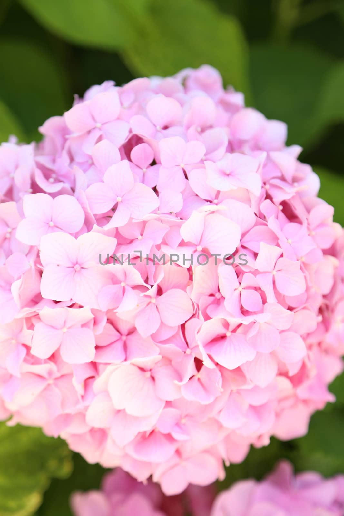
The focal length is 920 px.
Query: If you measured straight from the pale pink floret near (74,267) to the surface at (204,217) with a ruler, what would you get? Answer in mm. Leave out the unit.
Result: 58
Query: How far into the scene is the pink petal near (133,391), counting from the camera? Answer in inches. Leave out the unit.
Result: 16
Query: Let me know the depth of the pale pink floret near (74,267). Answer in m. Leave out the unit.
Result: 0.38
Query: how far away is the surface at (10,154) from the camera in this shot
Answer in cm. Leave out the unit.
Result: 43
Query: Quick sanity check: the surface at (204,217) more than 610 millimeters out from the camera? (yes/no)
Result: No
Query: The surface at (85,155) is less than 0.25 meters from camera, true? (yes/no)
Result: No
